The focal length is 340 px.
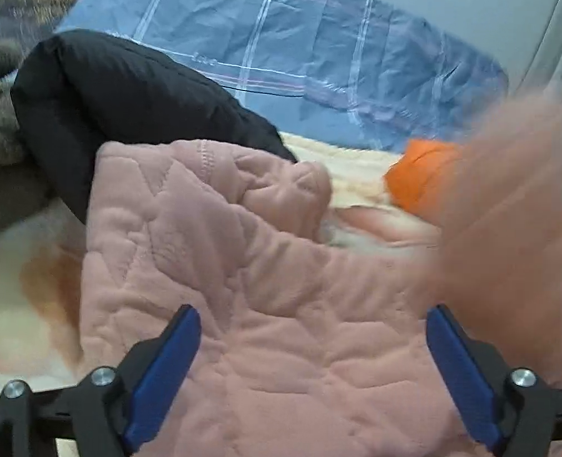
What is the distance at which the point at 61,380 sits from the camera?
0.147 meters

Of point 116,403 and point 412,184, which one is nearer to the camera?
point 116,403

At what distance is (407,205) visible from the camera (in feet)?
1.645

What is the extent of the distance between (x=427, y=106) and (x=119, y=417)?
1142 millimetres

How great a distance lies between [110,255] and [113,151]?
0.223 ft

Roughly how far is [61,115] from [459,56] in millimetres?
1255

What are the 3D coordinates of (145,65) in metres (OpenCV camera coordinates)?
(-0.100, -0.115, 0.214)

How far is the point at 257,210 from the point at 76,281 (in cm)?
14.0

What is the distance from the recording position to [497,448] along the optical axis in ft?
0.184

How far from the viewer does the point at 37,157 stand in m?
0.182

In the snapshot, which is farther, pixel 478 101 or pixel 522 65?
pixel 522 65

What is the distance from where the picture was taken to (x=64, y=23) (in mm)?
704

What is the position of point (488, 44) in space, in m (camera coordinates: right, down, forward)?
(0.889, -0.808, 1.146)

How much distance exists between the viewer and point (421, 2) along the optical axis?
1019 millimetres

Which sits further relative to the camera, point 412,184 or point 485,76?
point 485,76

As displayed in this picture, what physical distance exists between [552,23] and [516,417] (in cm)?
191.6

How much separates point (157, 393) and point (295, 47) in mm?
976

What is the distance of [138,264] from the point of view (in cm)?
16.1

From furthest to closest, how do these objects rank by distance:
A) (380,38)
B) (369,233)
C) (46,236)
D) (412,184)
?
(380,38) → (412,184) → (369,233) → (46,236)

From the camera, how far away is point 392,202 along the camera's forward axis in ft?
1.777

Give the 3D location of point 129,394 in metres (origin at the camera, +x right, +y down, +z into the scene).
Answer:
(-0.038, 0.041, 0.073)

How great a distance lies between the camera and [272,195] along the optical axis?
25.1cm

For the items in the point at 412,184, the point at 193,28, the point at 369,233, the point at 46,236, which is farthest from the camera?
the point at 193,28
